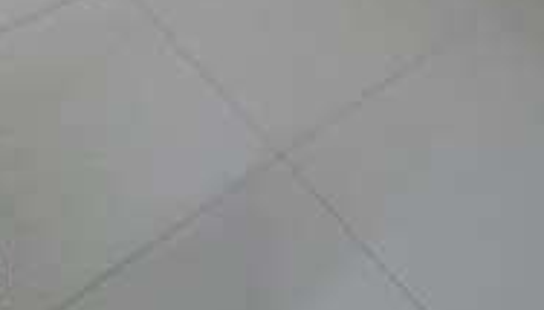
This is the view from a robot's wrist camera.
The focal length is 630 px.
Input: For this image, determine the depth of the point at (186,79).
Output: Roughly 0.222 m from the viewpoint.
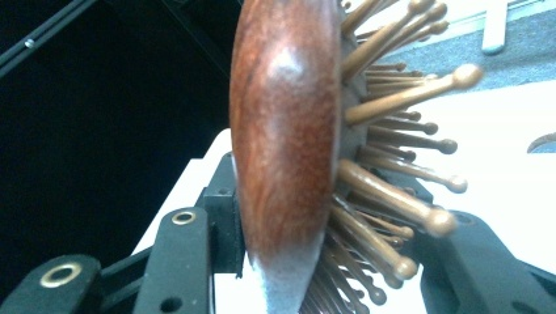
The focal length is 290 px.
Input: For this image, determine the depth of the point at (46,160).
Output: Roughly 0.969 m from the viewpoint.
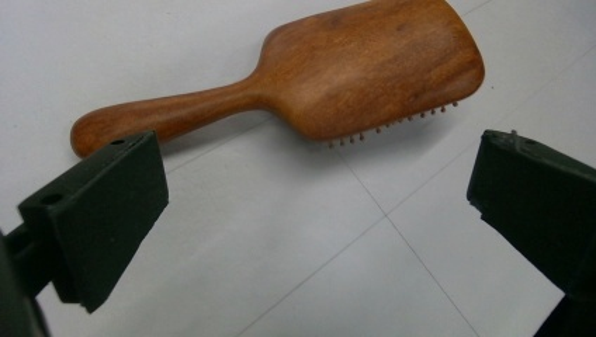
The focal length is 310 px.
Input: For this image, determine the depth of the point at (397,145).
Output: Roughly 0.209 m from the viewpoint.
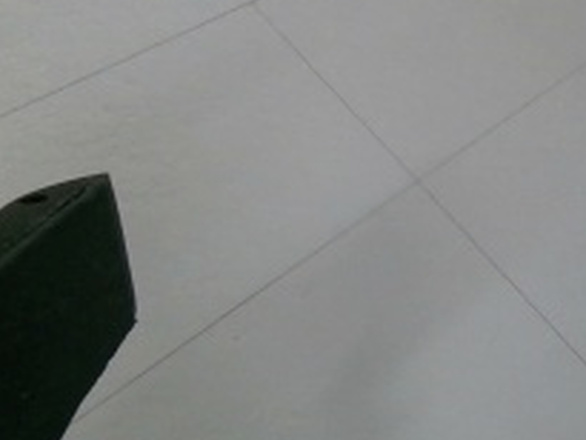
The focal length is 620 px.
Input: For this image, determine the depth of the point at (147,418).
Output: Roughly 0.168 m from the viewpoint.
